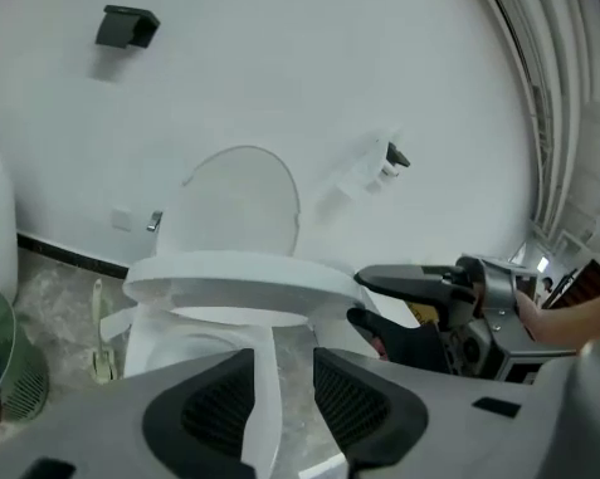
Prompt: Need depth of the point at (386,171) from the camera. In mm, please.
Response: Its depth is about 835mm.

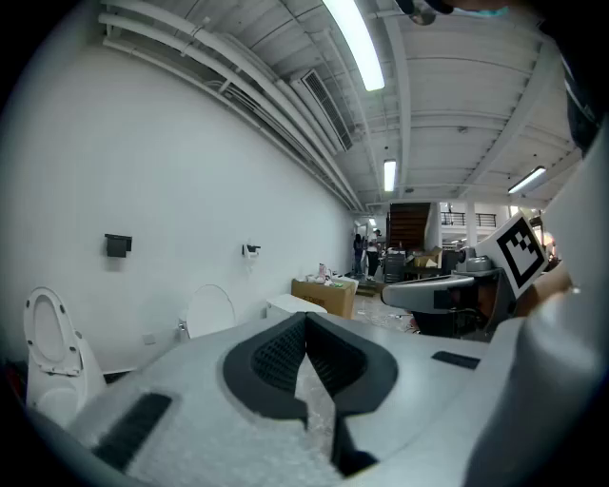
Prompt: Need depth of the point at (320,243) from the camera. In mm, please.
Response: Its depth is about 2922mm.

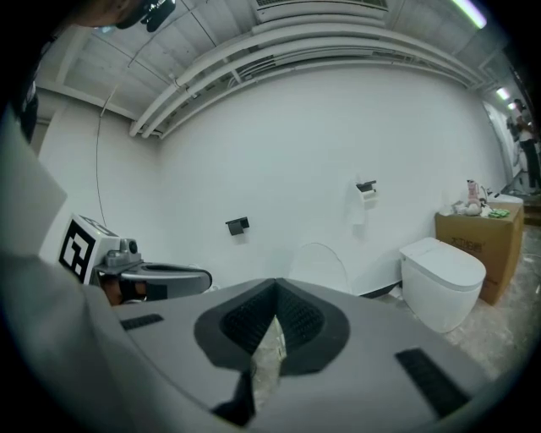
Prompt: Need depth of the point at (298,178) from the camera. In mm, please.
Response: Its depth is about 1058mm.

